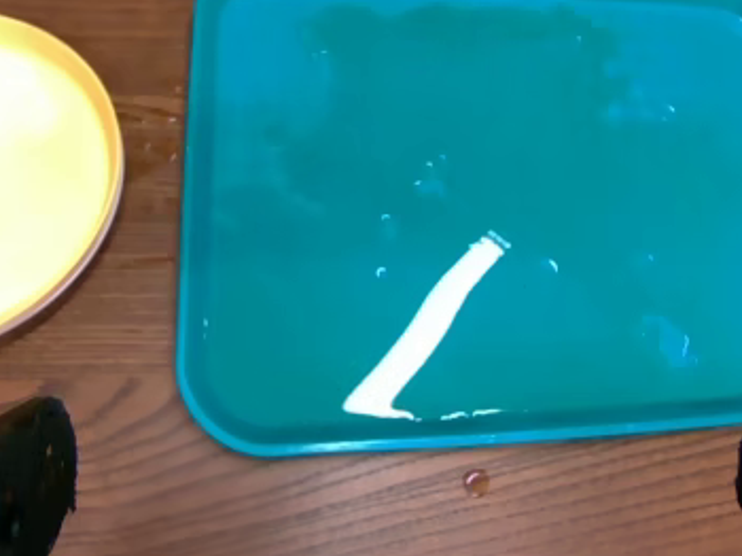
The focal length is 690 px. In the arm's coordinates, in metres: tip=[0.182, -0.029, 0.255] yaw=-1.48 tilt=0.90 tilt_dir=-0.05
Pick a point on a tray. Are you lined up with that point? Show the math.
Tray: pixel (524, 245)
Spot straight below the gripper: (303, 481)
Gap right in the picture ~ 0.117 m
Gap up in the picture ~ 0.129 m
Picture right, in the arm's axes = (cos(yaw), sin(yaw)) = (cos(-1.48), sin(-1.48)) = (0.091, -0.996)
Picture up, in the arm's axes = (-sin(yaw), cos(yaw)) = (0.996, 0.091)
Move = gap right * picture right + gap up * picture up = 0.117 * (0.091, -0.996) + 0.129 * (0.996, 0.091) = (0.139, -0.105) m
Goal = tip + move = (0.182, -0.029) + (0.139, -0.105) = (0.321, -0.134) m
Length of the move = sqrt(0.139**2 + (-0.105)**2) = 0.174 m
Lined up (within 0.02 m)? 0.174 >= 0.02, so no
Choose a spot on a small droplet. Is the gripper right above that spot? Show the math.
Small droplet: pixel (478, 478)
Spot straight below the gripper: (303, 481)
Gap right in the picture ~ 0.087 m
Gap up in the picture ~ 0.003 m
Picture right, in the arm's axes = (cos(yaw), sin(yaw)) = (cos(-1.48), sin(-1.48)) = (0.091, -0.996)
Picture up, in the arm's axes = (-sin(yaw), cos(yaw)) = (0.996, 0.091)
Move = gap right * picture right + gap up * picture up = 0.087 * (0.091, -0.996) + 0.003 * (0.996, 0.091) = (0.011, -0.086) m
Goal = tip + move = (0.182, -0.029) + (0.011, -0.086) = (0.193, -0.115) m
Length of the move = sqrt(0.011**2 + (-0.086)**2) = 0.087 m
Lined up (within 0.02 m)? 0.087 >= 0.02, so no
